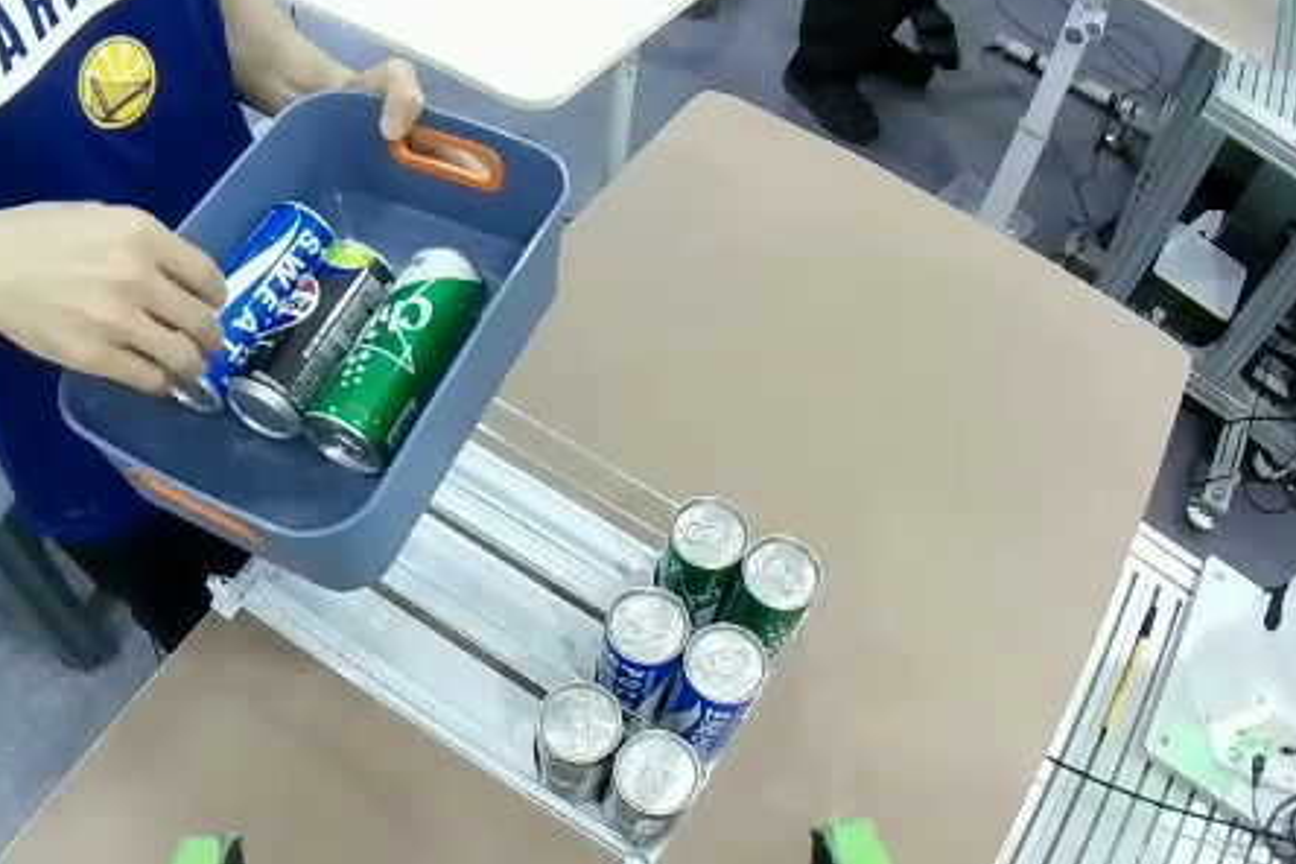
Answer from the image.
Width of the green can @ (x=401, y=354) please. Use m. 0.049
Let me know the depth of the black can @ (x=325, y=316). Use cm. 56.5
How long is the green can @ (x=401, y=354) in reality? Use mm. 133
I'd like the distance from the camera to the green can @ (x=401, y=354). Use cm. 54.8
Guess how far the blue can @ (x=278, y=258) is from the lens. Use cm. 58.0
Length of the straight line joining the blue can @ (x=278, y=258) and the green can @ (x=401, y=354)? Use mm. 104
